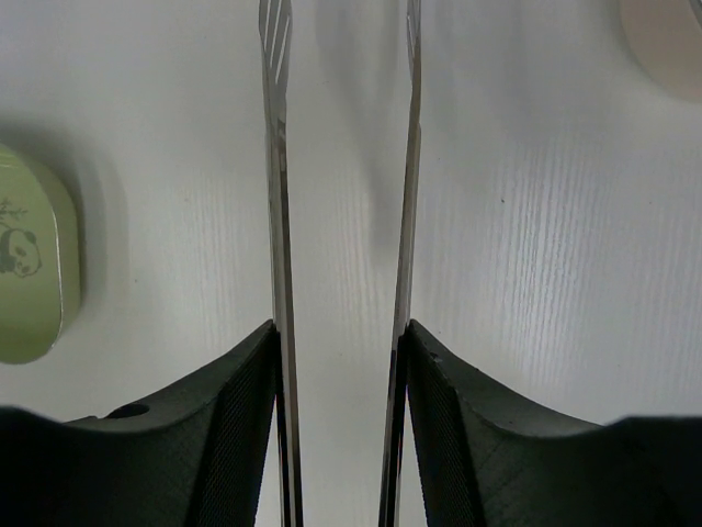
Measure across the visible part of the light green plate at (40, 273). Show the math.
True span ≈ 12.2 cm
Opposite edges: (40, 165), (40, 356)
Apparent span = 356 - 165 = 191 px
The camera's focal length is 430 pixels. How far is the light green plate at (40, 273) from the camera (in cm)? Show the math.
Depth = focal length * true span / apparent span = 430 * 12.2 / 191 = 27.5 cm
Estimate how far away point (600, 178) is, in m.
0.222
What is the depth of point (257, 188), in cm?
25.5
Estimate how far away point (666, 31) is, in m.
0.201
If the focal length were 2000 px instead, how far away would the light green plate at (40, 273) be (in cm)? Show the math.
Depth = focal length * true span / apparent span = 2000 * 12.2 / 191 = 127.7 cm
